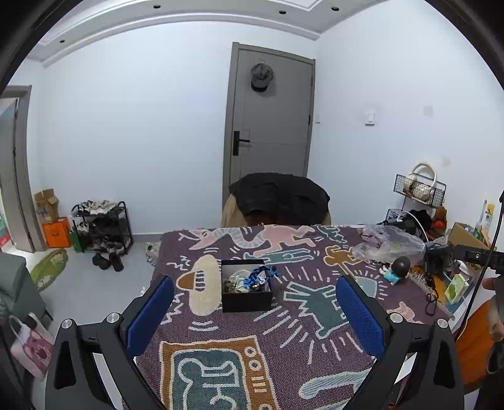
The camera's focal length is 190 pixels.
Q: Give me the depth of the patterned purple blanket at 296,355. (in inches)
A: That's 11.2 in.
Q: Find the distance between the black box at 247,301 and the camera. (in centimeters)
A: It's 36.9 cm away.
